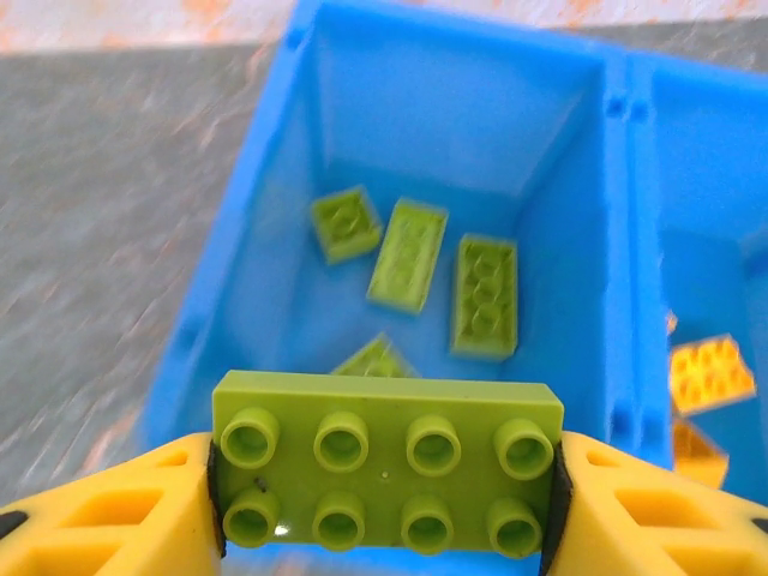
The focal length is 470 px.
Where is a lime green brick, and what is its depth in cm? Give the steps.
Pixel: (388, 462)
Edge pixels: (387, 546), (395, 377)
Apparent size = √((395 - 387)² + (546 - 377)²) = 169 px
True size ≈ 3.2 cm
Distance from the camera = focal length · true size / apparent size = 470 · 3.2 / 169 = 8.9 cm
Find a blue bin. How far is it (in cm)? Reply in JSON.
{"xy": [228, 288], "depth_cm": 16.4}
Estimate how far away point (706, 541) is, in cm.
5.8
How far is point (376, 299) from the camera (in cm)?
26.7
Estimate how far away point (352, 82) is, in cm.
24.6
